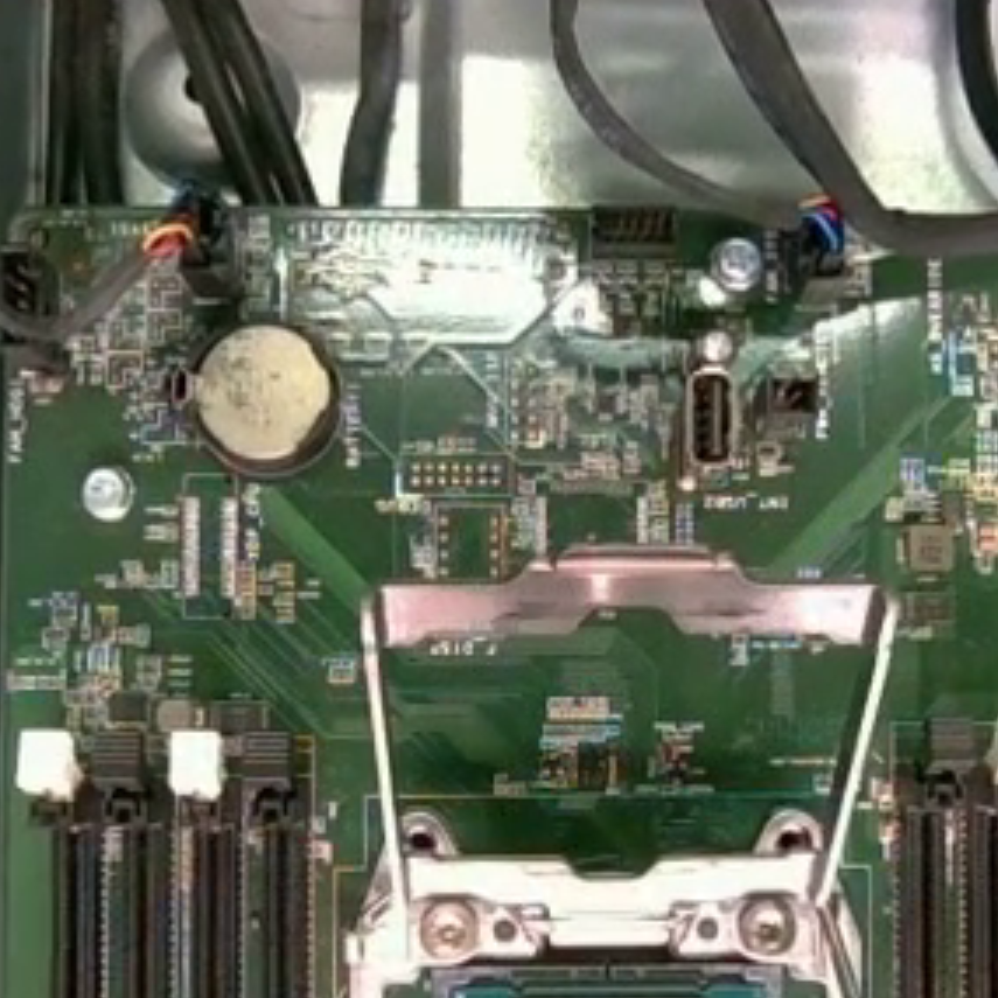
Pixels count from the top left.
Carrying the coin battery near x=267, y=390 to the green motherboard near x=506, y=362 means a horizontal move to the right in the frame.
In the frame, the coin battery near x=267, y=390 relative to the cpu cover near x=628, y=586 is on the left.
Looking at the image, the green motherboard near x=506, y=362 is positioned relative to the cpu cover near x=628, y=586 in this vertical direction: up.
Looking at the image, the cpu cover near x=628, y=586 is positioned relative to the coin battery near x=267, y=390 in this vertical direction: down.
